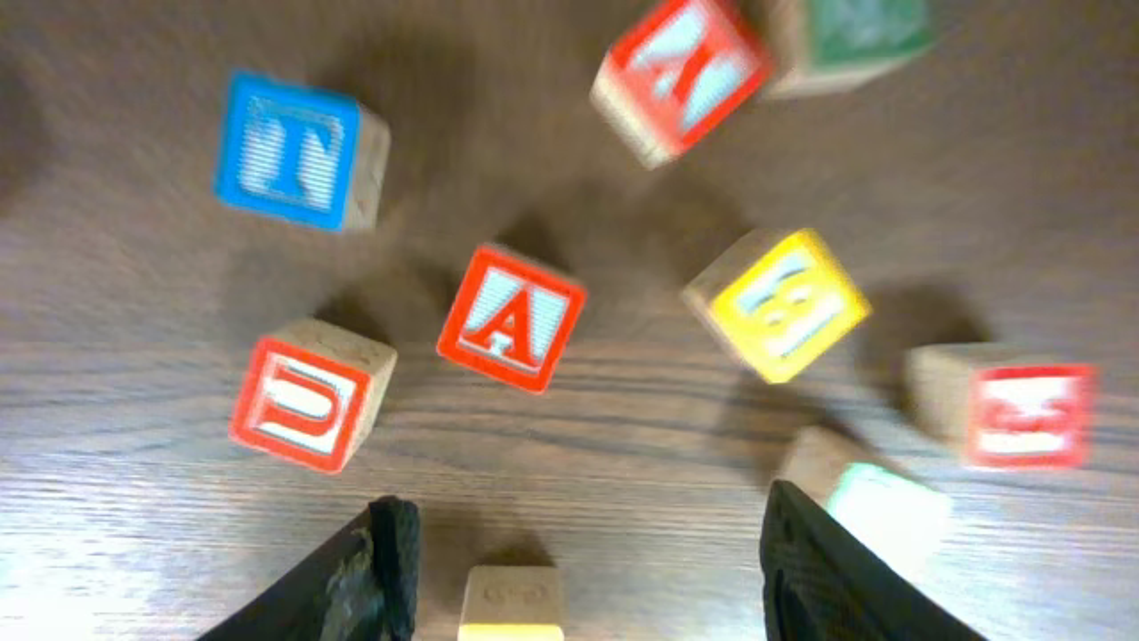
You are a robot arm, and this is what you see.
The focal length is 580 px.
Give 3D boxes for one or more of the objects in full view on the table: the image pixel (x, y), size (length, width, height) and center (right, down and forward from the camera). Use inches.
- wooden block: [294, 154]; [1.3, 1.2, 1.2]; [-2.6, -1.7, 6.0] in
- wooden block: [314, 390]; [1.3, 1.3, 1.2]; [-2.7, 0.7, 6.5] in
- wooden block: [776, 301]; [1.4, 1.3, 1.2]; [2.2, -0.2, 6.5] in
- wooden block: [993, 405]; [1.4, 1.2, 1.2]; [5.0, 0.9, 6.9] in

